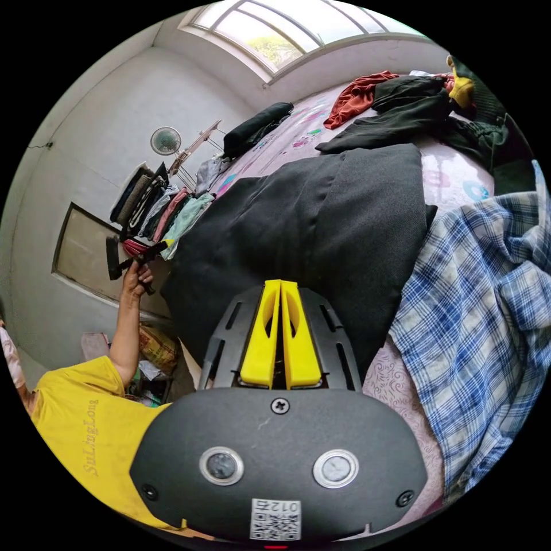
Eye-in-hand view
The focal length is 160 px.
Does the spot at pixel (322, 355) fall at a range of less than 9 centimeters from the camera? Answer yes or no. yes
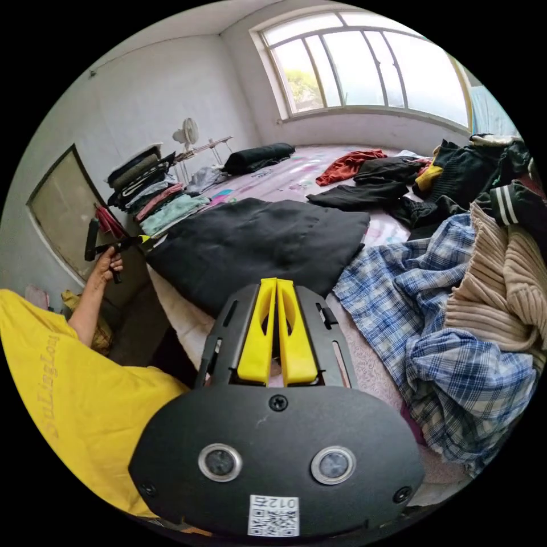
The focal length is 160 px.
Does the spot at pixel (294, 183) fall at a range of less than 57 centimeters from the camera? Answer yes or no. no
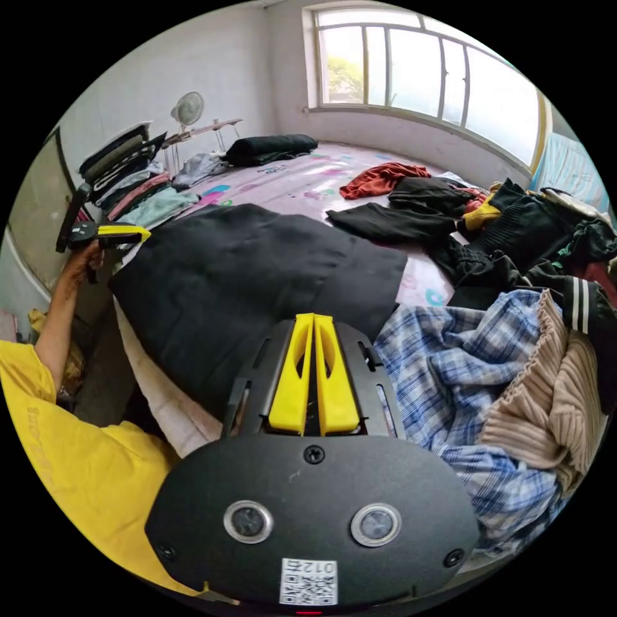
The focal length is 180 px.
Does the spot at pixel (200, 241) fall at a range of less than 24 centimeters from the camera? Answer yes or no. no
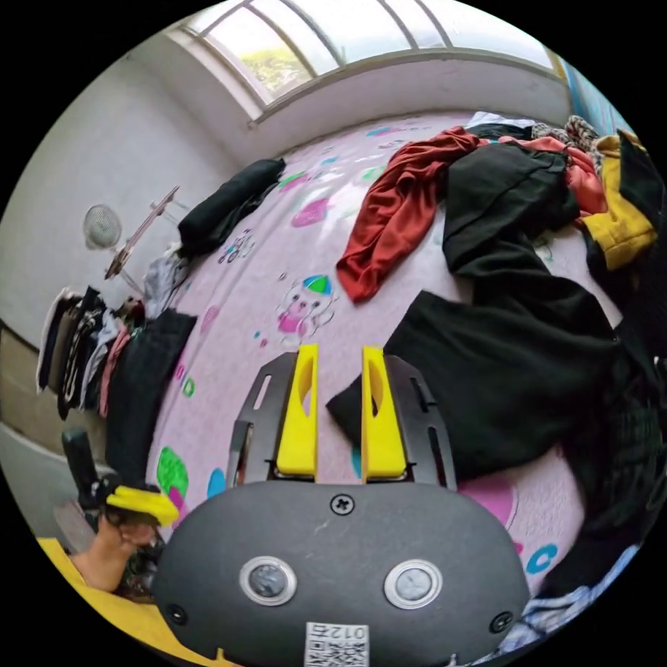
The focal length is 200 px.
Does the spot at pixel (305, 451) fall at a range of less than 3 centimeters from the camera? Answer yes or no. no
